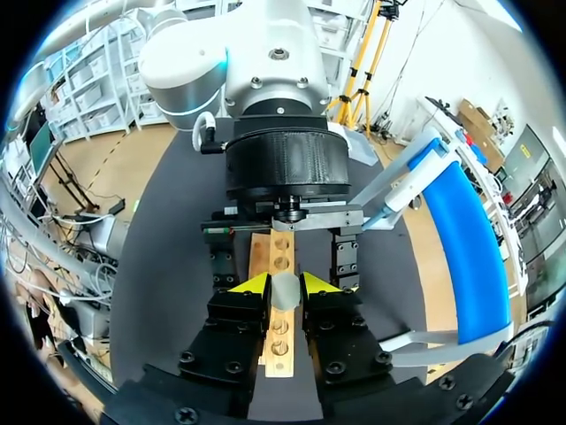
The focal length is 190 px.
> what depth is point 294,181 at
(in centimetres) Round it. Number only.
7
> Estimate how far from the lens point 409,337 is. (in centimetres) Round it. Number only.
25
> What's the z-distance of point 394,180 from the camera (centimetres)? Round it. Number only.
26
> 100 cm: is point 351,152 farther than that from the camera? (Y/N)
N
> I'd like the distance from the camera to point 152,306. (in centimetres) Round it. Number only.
24
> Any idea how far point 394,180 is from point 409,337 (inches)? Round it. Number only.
13
